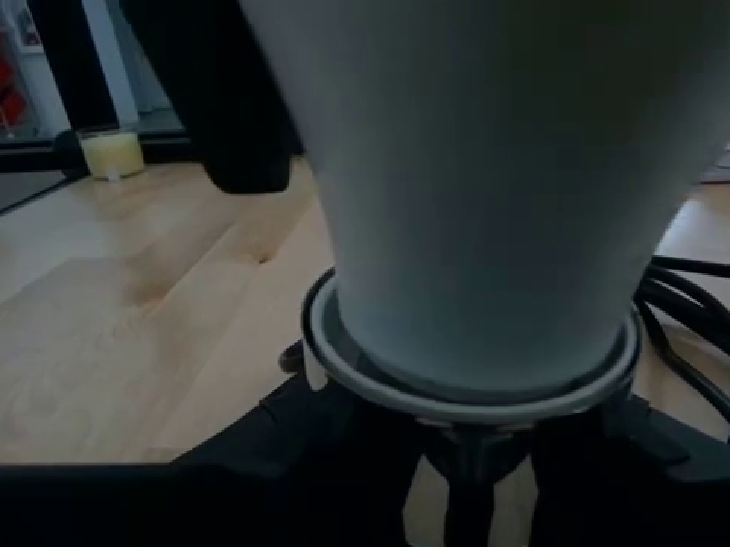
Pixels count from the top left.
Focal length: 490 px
Find the distance between the spot at (496, 315) and the camera. I need it in mm. 61 millimetres
Find the distance between the spot at (161, 345) and the camera. I need it in mm. 213 millimetres
Find the distance between the spot at (184, 353) and the camera. I need it in mm. 205 millimetres
Find the distance between the spot at (113, 166) and the camera. I need it in mm. 500 millimetres
Find the distance between the spot at (669, 139) and the camera. I need it in mm. 46 millimetres
Find the distance between the spot at (277, 225) and the camera. I need it in mm. 337 millimetres
distance camera the spot at (55, 331)
I need it in mm. 231 millimetres
